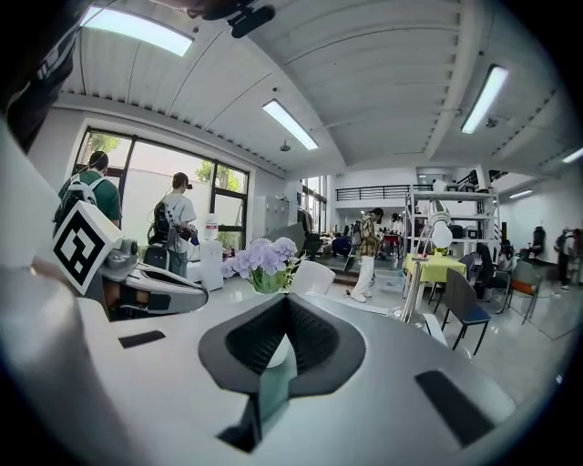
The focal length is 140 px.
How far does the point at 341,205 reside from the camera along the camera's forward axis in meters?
4.97

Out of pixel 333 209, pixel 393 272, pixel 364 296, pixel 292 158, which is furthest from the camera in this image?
pixel 333 209

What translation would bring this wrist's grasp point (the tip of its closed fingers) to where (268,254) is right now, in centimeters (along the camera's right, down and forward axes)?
(-3.2, -0.6, 14.6)

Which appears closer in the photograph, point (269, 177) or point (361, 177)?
point (269, 177)

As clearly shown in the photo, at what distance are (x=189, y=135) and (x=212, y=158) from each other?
2.522ft

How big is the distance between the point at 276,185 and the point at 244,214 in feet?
4.07

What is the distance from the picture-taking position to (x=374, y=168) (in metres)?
2.74

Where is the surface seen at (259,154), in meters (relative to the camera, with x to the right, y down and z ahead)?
(-0.716, -1.785, 3.000)

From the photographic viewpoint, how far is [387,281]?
2.24 meters

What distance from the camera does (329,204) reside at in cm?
496.2

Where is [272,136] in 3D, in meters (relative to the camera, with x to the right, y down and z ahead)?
(-0.316, -1.769, 2.342)

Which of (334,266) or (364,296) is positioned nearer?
(364,296)

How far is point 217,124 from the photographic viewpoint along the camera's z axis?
185.7 centimetres

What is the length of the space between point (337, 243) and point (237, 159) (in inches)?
129.20

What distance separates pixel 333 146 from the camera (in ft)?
7.58

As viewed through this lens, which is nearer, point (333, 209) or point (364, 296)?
point (364, 296)

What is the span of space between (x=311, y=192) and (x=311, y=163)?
161.1 centimetres

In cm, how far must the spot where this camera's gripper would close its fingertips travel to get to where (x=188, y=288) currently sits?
13.2

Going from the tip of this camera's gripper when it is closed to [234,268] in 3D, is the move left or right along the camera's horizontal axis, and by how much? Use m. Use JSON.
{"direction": "left", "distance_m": 0.110}

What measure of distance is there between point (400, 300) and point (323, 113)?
10.536ft

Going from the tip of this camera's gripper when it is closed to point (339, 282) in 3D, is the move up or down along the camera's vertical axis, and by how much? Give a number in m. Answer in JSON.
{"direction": "down", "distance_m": 1.066}

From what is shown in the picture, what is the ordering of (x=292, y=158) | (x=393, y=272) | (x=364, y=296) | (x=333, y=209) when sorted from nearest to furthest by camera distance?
(x=364, y=296), (x=393, y=272), (x=292, y=158), (x=333, y=209)

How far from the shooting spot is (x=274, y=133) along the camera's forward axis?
2.23 metres

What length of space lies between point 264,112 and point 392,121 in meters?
2.00

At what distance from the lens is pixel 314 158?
10.375 feet

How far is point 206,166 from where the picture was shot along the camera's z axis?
252.4cm

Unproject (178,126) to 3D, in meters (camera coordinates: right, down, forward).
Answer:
(-1.820, -1.693, 1.588)
